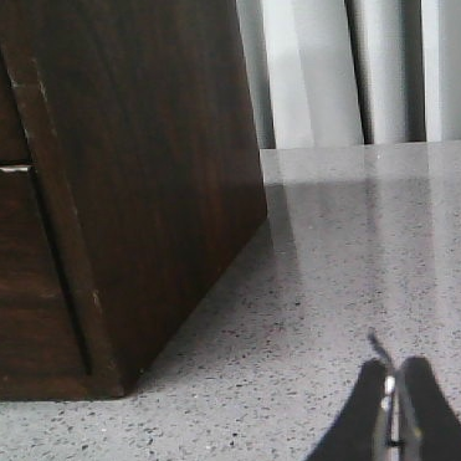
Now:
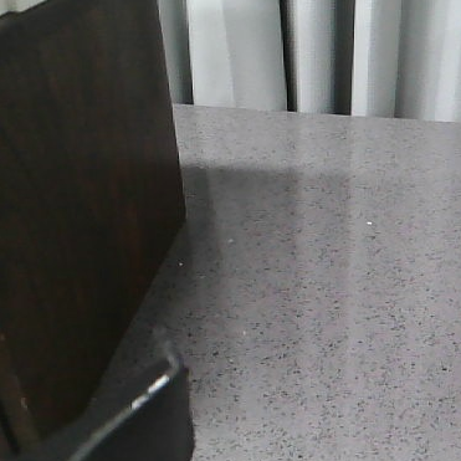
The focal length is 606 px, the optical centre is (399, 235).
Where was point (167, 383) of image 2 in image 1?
on the gripper
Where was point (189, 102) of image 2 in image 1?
[271, 147]
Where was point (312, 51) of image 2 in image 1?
[384, 81]
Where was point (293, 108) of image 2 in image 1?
[370, 142]
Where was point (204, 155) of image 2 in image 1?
[285, 177]
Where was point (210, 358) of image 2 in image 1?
[292, 307]
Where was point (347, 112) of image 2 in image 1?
[422, 140]
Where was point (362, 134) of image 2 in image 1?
[438, 151]
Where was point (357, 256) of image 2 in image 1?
[441, 229]
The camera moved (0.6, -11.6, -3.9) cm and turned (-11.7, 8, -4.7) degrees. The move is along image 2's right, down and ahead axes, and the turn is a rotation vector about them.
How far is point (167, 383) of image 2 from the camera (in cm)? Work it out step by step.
Match in image 1: it moves with the camera, so can't triangulate
Depth ~ 9.3 cm
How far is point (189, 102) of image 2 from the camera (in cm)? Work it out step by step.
Match in image 1: (271, 147)
Lens distortion: small
Without the rotation = (271, 147) rotated by (11.7, -8, 4.7) degrees = (183, -7)
Parallax in y = -7 - 102 = -109 px
Pixels from centre = -7 - 235 = -242 px
Depth = (focal length * move down - pixels from centre * move ahead) / parallax = (606 * (-11.6) - (-242) * (-3.9)) / (-109) = (-7029.6 - 943.8) / (-109) = -7973.4 / (-109) = 73.2 cm
